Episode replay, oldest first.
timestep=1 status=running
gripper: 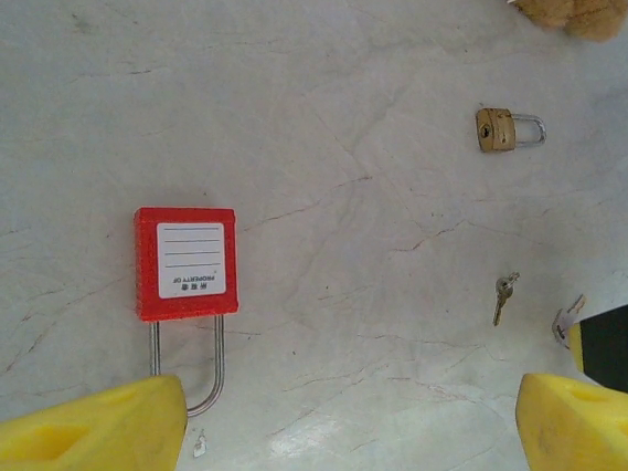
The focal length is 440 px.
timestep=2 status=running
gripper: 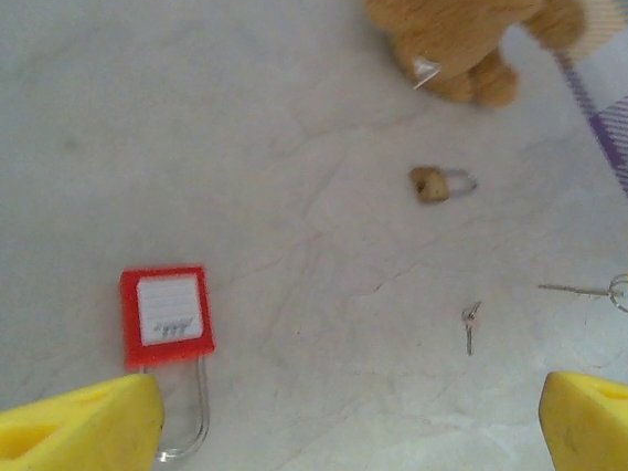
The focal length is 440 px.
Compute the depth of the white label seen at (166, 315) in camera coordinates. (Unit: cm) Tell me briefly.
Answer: 20 centimetres or so.
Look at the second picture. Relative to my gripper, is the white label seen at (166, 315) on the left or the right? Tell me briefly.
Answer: Going by the photo, left.
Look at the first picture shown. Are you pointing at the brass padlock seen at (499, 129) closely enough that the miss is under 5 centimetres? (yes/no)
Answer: No.
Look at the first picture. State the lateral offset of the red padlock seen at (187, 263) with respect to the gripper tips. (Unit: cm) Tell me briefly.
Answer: About 7 centimetres to the left.
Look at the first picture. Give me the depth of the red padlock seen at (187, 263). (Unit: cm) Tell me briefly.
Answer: Close to 18 centimetres.
